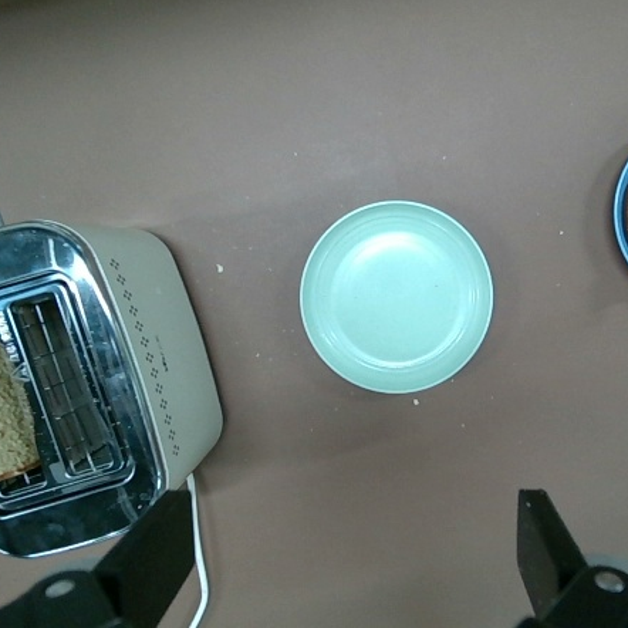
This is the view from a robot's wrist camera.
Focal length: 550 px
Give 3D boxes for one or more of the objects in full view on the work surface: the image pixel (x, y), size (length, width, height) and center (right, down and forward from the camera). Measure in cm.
1. mint green plate: [397, 297], [19.5, 19.4, 2.1], [8.7, -1.7, 57.6] cm

